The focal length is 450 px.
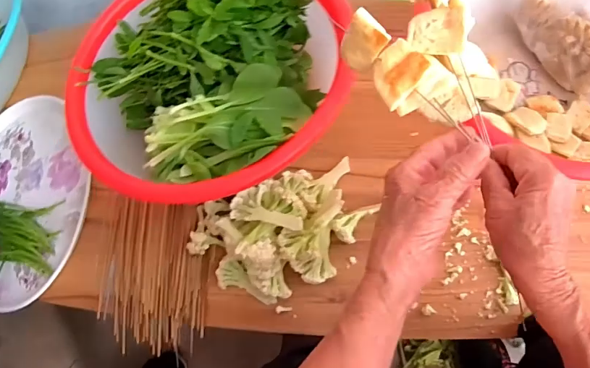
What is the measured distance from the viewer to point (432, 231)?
0.297 m

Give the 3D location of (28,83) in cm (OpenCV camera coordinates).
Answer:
(-123.8, -46.2, 173.7)

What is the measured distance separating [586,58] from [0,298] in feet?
3.046

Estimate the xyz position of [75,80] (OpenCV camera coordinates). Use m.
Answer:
(-0.290, -0.135, 0.518)

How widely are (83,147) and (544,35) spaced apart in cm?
61.2

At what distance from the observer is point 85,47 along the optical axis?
531 mm

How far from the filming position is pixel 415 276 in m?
0.299

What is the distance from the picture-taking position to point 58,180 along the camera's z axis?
639 mm

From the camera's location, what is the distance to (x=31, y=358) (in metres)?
0.811

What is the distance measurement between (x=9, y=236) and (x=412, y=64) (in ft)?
2.134

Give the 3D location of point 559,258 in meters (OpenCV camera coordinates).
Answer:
(0.178, 0.050, 0.260)

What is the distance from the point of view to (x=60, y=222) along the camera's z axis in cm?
60.9

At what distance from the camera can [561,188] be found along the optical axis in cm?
26.5

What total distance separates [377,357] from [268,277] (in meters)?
0.223

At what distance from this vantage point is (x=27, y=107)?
2.280 ft

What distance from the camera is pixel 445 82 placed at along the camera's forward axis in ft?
1.118
